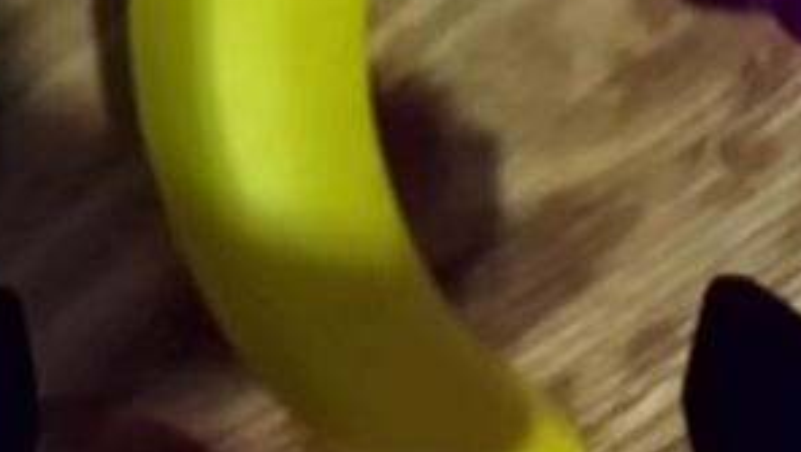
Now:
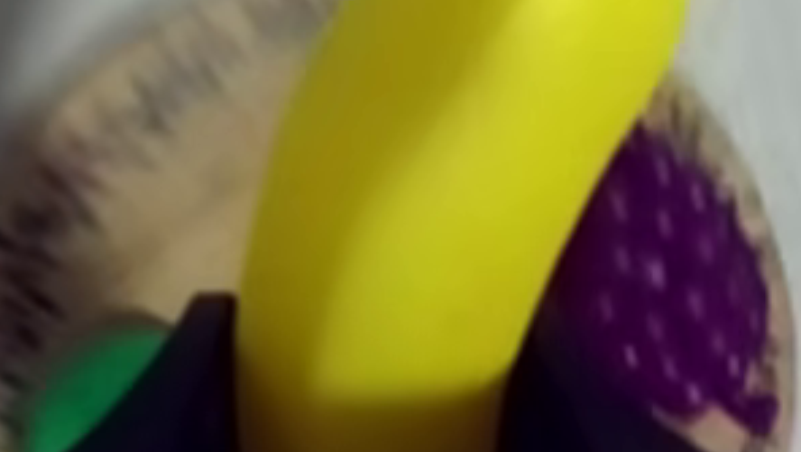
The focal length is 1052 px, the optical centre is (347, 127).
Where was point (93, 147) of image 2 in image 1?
out of view
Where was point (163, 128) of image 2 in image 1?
out of view
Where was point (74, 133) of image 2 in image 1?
out of view
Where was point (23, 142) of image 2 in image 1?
out of view
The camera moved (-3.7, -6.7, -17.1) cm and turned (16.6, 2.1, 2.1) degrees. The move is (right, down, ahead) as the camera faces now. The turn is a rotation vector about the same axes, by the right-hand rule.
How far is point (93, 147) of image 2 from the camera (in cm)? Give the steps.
Same point in image 1: out of view, so can't triangulate
Depth ~ 31.4 cm
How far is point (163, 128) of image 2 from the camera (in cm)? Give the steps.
Same point in image 1: out of view, so can't triangulate
Depth ~ 32.3 cm
